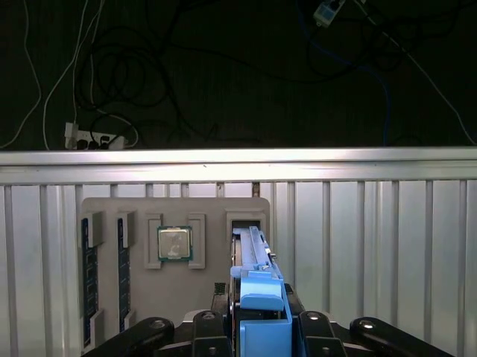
As seen in the frame, should the processor chip be carried up or down to reach the white power strip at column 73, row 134?
up
From this view, does the processor chip appear narrower than 7 cm?
yes
In the photo, is the processor chip further right or further left than the white power strip?
right
depth check: moving the white power strip to the processor chip, does it go closer to the camera or farther from it?
closer
